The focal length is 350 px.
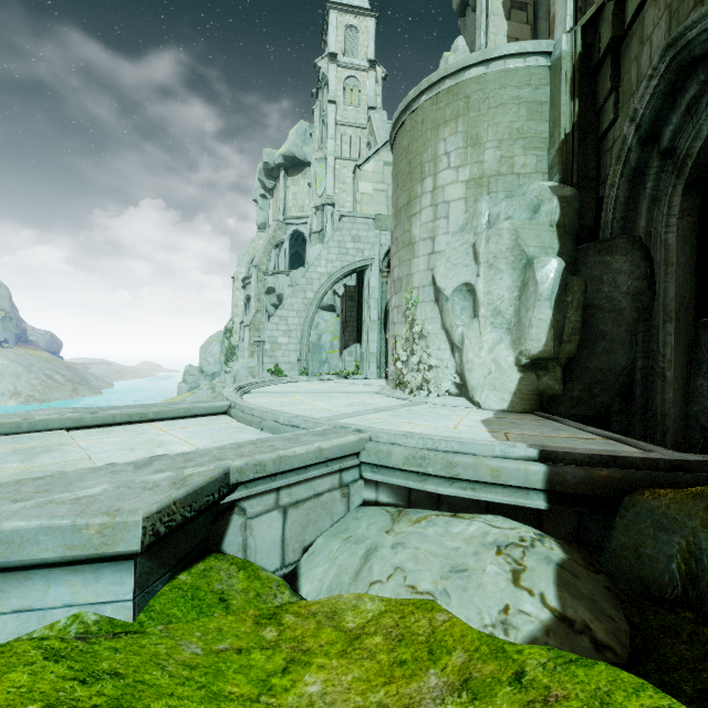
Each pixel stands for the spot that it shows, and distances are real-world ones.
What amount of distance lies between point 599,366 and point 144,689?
300 inches

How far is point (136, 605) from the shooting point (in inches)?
85.9

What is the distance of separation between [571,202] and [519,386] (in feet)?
12.5

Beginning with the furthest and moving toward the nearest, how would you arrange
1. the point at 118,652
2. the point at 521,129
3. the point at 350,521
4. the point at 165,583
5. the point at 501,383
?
the point at 521,129 → the point at 501,383 → the point at 350,521 → the point at 165,583 → the point at 118,652

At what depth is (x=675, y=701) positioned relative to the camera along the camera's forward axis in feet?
4.19

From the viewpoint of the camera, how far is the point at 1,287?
53094 mm

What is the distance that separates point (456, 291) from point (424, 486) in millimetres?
5042

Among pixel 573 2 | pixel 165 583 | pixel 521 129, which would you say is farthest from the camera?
pixel 573 2

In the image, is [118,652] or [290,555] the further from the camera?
[290,555]

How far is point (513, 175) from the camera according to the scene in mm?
7719

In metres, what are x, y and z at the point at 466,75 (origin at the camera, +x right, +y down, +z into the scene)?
(2.57, -6.37, 8.11)

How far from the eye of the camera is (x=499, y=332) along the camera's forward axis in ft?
23.5

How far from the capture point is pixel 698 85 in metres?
5.00

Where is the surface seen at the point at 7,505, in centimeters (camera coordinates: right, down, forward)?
(-203, 89, 208)

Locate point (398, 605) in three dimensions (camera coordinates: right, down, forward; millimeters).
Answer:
(277, 1557, 2189)

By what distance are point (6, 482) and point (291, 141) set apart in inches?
1796

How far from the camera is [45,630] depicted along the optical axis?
205 cm

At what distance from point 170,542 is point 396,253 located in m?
8.83

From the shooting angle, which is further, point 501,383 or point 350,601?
point 501,383

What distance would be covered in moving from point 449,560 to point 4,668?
270 cm

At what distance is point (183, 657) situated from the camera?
5.27ft

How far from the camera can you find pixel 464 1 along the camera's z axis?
23.1 meters
